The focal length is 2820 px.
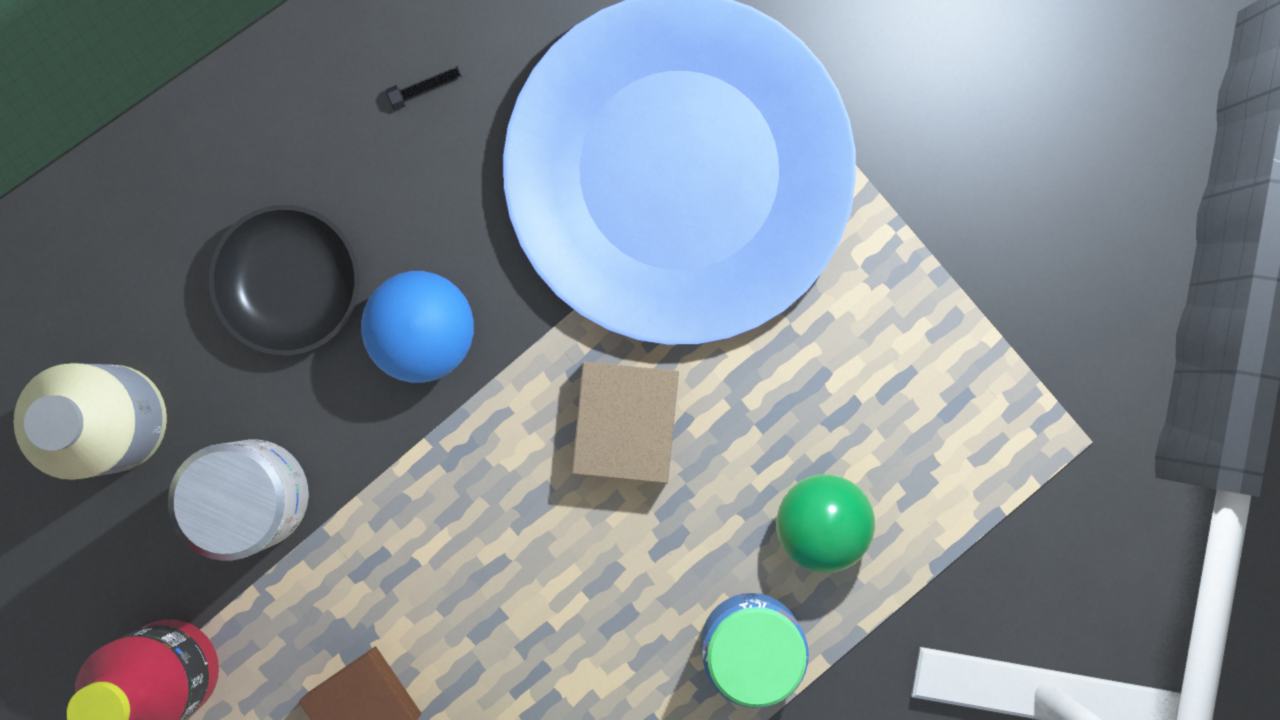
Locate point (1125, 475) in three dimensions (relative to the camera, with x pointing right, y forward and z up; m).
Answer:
(0.295, 1.712, -0.070)

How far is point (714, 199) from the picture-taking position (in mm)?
1707

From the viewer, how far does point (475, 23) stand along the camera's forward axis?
171.5 cm

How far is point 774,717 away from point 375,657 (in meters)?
0.244

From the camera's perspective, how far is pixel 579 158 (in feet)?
5.602

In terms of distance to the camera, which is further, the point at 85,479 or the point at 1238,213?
the point at 85,479

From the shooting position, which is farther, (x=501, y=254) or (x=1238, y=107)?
(x=501, y=254)

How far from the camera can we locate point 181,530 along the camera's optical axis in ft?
5.220

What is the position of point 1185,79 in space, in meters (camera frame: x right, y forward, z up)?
(0.331, 1.714, 0.170)

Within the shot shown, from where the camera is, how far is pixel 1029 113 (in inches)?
67.47

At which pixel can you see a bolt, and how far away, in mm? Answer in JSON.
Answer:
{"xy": [418, 88], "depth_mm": 1706}

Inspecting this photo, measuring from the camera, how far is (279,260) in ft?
5.609

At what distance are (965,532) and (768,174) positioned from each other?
248mm

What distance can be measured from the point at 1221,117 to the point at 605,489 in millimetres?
483

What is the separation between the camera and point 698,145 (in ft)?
5.602

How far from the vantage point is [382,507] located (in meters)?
1.710

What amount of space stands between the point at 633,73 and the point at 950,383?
0.881ft

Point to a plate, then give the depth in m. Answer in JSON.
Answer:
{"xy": [679, 169], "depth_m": 1.707}
